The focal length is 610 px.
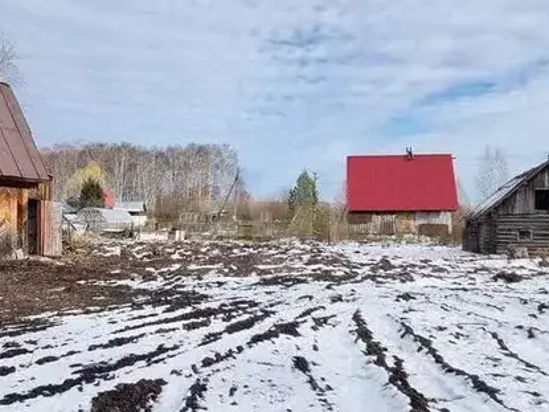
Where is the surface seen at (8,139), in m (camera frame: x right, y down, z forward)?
(-9.90, -2.43, 21.61)

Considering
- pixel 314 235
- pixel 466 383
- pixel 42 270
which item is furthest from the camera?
pixel 314 235

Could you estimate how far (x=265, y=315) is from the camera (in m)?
11.6

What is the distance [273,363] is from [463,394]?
2.42m

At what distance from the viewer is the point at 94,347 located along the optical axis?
8524mm

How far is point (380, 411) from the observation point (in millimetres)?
6398

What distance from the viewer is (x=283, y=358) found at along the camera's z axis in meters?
8.50

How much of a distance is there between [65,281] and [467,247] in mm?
21750

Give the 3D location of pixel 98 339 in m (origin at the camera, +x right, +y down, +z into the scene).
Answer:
(-2.71, 2.05, 9.06)

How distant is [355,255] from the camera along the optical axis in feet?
91.7

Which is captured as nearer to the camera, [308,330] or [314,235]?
[308,330]

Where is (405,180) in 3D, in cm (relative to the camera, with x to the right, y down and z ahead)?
(938, -181, 4640)

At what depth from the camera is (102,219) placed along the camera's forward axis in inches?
1552

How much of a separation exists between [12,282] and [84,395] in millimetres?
10162

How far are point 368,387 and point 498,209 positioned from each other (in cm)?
2341

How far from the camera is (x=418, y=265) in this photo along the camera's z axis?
2304cm

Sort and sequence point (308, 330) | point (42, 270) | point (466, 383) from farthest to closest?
point (42, 270) → point (308, 330) → point (466, 383)

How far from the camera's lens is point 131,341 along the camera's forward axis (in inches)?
355

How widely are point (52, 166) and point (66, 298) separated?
223 feet

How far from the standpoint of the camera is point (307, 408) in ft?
21.0

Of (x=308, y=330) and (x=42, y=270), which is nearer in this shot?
(x=308, y=330)

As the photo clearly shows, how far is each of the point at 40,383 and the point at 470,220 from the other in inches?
1067
